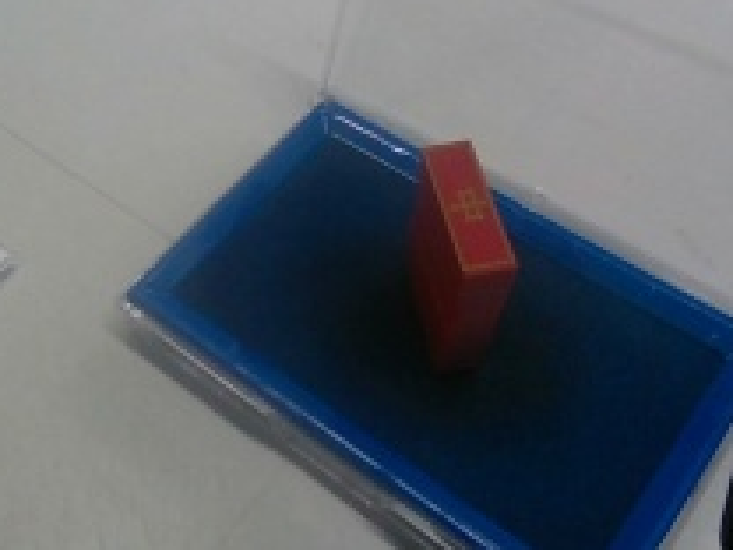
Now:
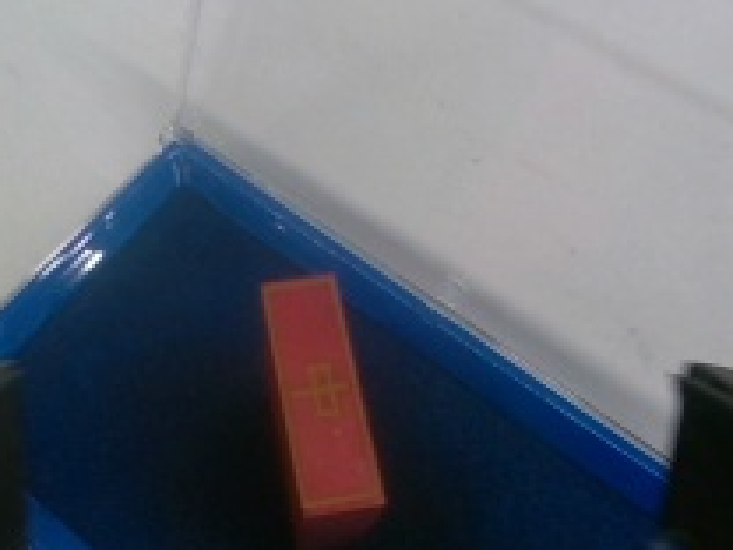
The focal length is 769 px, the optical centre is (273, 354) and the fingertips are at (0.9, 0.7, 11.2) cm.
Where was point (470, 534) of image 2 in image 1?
[565, 358]
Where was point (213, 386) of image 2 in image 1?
[361, 267]
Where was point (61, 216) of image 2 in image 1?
[230, 167]
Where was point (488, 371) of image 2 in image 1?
[570, 246]
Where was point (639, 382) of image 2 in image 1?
[688, 267]
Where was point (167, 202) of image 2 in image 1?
[317, 145]
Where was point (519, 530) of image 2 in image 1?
[602, 355]
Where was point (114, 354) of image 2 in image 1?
[287, 246]
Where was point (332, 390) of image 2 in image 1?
[476, 205]
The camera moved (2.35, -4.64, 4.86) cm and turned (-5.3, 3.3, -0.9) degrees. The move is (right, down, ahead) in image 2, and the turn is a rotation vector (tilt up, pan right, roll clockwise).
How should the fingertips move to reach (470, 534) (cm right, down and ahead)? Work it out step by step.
Same point in image 1: (565, 358)
Lens distortion: small
Without the rotation = (565, 358) rotated by (5.3, -3.3, 0.9) degrees = (517, 291)
Shift in y = 291 - 534 = -243 px
Pixels from centre = 291 - 354 = -63 px
Depth = (focal length * move down - pixels from centre * move ahead) / shift = (769 * (-4.64) - (-63) * 4.86) / (-243) = (-3568.16 - (-306.18)) / (-243) = -3261.98 / (-243) = 13.4 cm
Right of the camera = (x - centre x) * depth / focal length = (470 - 273) * 13.4 / 769 = 3.4 cm
Down from the camera = (y - centre y) * depth / focal length = (534 - 354) * 13.4 / 769 = 3.1 cm
From the fingertips = (right, down, depth) - fingertips = (3.4, 3.1, 13.4) - (0.9, 0.7, 11.2) = (2.5, 2.4, 2.2) cm
Would the fingertips close on that exact spot? no
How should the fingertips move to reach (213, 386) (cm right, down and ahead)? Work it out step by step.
Same point in image 1: (361, 267)
Lens distortion: small
Without the rotation = (361, 267) rotated by (5.3, -3.3, 0.9) degrees = (319, 196)
Shift in y = 196 - 386 = -190 px
Pixels from centre = 196 - 354 = -158 px
Depth = (focal length * move down - pixels from centre * move ahead) / shift = (769 * (-4.64) - (-158) * 4.86) / (-190) = (-3568.16 - (-767.88)) / (-190) = -2800.28 / (-190) = 14.7 cm
Right of the camera = (x - centre x) * depth / focal length = (213 - 273) * 14.7 / 769 = -1.1 cm
Down from the camera = (y - centre y) * depth / focal length = (386 - 354) * 14.7 / 769 = 0.6 cm
From the fingertips = (right, down, depth) - fingertips = (-1.1, 0.6, 14.7) - (0.9, 0.7, 11.2) = (-2.0, -0.1, 3.5) cm
Would the fingertips close on that exact spot? no
